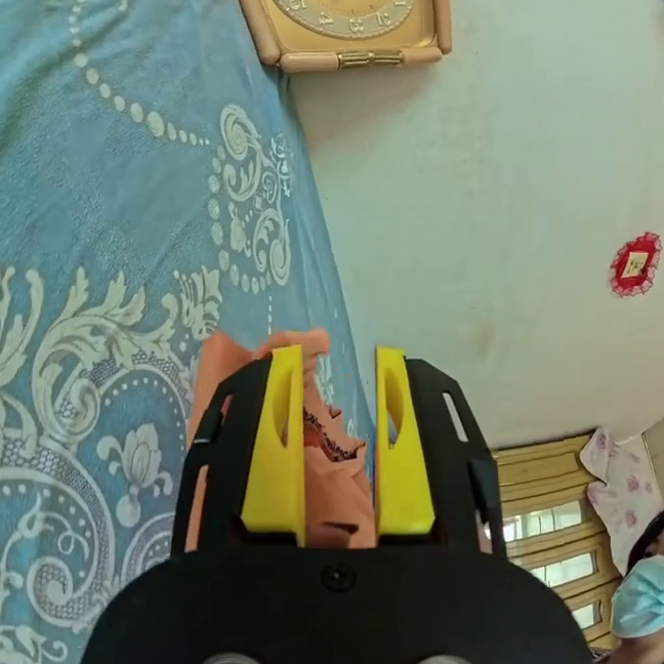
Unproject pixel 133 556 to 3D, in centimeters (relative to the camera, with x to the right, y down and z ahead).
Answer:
(-11.4, 12.2, 10.5)

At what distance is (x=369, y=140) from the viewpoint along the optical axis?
0.567 m

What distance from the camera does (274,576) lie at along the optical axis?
0.042 metres

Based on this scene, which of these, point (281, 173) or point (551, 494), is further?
point (551, 494)

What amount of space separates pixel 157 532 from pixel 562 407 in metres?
1.926

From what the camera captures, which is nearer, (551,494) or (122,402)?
(122,402)

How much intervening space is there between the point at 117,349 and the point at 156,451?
67 millimetres

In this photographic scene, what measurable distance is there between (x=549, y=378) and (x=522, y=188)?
0.995 meters

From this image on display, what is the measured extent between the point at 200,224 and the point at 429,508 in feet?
0.816

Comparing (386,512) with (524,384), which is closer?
(386,512)

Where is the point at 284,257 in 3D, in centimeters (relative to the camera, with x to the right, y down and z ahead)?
(-6.9, -10.9, 41.0)

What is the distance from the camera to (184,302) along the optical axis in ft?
0.646

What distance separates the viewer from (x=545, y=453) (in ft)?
5.173

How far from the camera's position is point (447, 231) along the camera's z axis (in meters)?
0.712

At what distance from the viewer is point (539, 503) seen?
136.5cm

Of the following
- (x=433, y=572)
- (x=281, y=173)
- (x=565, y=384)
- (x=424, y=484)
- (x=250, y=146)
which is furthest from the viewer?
(x=565, y=384)

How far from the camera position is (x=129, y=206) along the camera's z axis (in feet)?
0.472

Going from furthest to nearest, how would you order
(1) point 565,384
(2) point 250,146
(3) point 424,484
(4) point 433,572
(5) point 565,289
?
1. (1) point 565,384
2. (5) point 565,289
3. (2) point 250,146
4. (3) point 424,484
5. (4) point 433,572

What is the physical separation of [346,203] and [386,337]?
19.74 inches

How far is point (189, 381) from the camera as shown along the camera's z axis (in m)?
0.193

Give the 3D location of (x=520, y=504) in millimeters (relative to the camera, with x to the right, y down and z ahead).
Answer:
(1244, 1104, 1417)

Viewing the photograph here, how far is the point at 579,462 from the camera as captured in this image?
4.661 feet

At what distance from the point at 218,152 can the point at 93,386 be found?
0.245 meters
